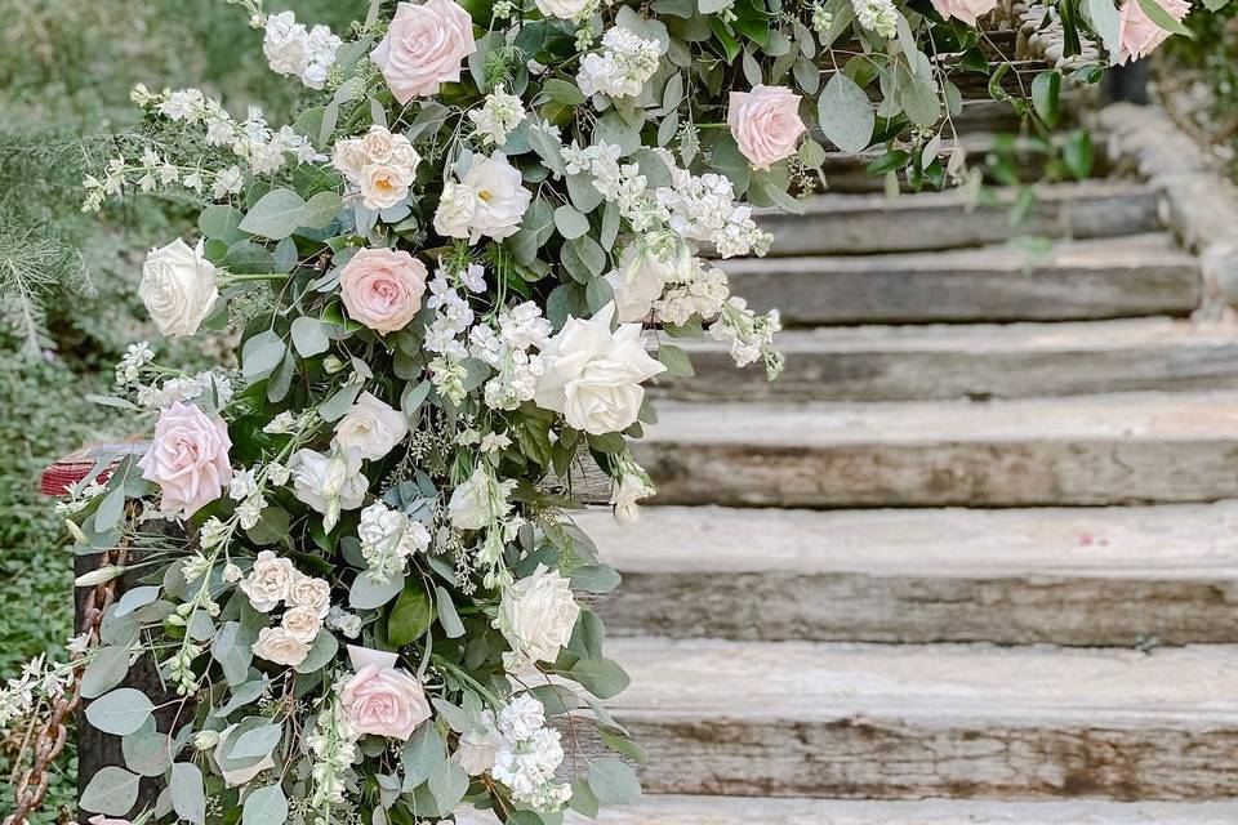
Prompt: What's the real length of the green leaf seen at (x=846, y=114), longest dimension? No need to be exact. Use a full sentence.
Response: The longest side of the green leaf seen at (x=846, y=114) is approximately 7 centimeters.

Prompt: What's the real length of the white blossom cluster seen at (x=529, y=756), longest dimension? No need to be exact. Use a full sentence.
Response: The longest side of the white blossom cluster seen at (x=529, y=756) is approximately 9 centimeters.

Prompt: I'm about to grab the green leaf seen at (x=846, y=114). How wide is it? No need to be exact. Use a full sentence.
Response: The green leaf seen at (x=846, y=114) measures 4 centimeters across.

Prompt: Please work out how wide the white blossom cluster seen at (x=529, y=756) is. No need to be exact. Use a full sentence.
Response: The breadth of the white blossom cluster seen at (x=529, y=756) is about 6 centimeters.

